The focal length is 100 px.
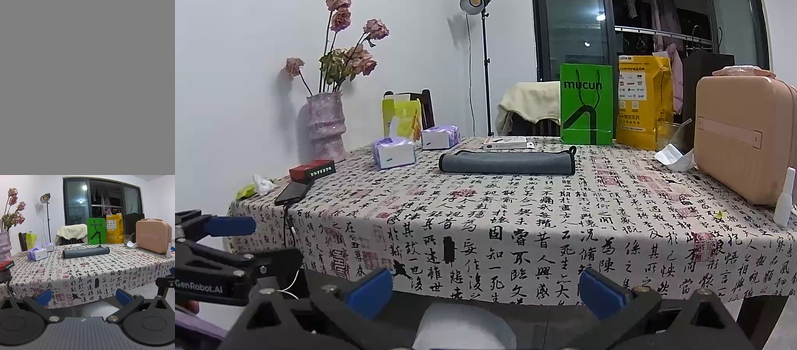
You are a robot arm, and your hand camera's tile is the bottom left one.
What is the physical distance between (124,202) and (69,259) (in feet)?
9.019

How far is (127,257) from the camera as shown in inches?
21.55

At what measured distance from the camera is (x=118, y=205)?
3.586 m

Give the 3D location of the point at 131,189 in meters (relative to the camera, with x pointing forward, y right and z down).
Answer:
(2.263, 1.348, -2.242)

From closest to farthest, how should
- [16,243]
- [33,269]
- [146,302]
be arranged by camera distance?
1. [146,302]
2. [33,269]
3. [16,243]

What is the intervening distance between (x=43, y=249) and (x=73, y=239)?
47.57 inches

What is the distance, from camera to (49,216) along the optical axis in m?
1.909

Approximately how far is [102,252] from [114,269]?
0.799 ft

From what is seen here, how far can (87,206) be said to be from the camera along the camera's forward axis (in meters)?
2.268

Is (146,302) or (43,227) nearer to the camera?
(146,302)

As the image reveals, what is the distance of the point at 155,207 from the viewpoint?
2.267m

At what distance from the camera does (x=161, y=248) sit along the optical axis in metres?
0.550

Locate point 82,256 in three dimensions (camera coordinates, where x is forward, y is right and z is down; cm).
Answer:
(59.8, -3.0, -3.8)

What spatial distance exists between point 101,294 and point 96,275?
89mm

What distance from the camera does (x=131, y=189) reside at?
7.409 feet

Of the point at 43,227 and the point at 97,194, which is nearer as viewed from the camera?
the point at 43,227

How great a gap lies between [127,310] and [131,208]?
10.456 feet

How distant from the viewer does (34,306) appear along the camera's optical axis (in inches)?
2.67

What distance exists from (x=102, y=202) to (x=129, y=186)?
3.952ft

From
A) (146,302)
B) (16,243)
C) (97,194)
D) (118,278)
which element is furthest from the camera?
(97,194)

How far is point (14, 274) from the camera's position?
1.278 ft

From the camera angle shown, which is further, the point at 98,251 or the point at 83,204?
the point at 83,204

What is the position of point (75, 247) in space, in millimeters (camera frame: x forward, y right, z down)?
(852, -103, -130)
